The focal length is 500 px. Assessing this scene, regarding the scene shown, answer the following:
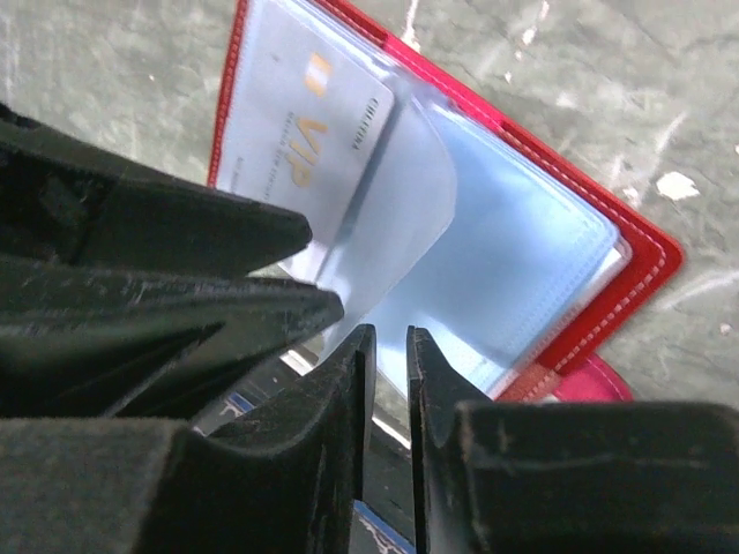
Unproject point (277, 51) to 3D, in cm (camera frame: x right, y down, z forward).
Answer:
(-2.8, -7.0, 15.8)

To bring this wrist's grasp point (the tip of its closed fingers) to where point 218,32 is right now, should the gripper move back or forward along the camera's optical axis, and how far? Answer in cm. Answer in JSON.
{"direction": "forward", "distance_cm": 4.1}

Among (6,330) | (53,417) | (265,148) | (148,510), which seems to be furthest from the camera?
(265,148)

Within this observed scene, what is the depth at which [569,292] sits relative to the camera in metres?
0.133

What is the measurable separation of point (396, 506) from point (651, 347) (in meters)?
0.149

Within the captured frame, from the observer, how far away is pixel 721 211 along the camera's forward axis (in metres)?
0.109

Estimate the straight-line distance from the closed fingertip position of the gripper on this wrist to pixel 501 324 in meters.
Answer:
0.034

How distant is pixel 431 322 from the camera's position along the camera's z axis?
0.168 m

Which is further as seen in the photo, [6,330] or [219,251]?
[219,251]

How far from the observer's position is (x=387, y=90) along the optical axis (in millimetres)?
135

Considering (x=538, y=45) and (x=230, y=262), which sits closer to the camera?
(x=538, y=45)

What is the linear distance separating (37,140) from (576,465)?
136mm

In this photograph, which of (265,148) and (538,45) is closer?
(538,45)

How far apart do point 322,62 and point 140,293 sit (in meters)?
0.084

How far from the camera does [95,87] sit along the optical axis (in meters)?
0.261

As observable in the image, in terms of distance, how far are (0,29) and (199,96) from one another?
17.8cm

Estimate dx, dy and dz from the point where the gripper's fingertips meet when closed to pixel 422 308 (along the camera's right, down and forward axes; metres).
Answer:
(0.011, -0.007, 0.017)

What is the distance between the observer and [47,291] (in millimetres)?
97

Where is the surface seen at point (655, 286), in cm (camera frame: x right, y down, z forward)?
(7.4, 0.3, 12.4)

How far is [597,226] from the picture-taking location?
123mm

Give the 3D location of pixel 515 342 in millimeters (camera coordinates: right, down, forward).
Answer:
(45, 20, 150)

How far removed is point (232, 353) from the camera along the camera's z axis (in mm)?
134

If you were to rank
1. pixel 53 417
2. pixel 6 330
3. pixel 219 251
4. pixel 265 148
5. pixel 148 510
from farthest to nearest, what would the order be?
pixel 265 148, pixel 219 251, pixel 53 417, pixel 6 330, pixel 148 510

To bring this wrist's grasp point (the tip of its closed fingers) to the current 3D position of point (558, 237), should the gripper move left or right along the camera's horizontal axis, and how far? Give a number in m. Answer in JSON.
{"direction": "right", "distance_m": 0.044}

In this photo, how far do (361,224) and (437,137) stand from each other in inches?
1.45

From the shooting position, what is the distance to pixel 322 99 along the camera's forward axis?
14.9 cm

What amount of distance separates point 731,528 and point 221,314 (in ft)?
0.358
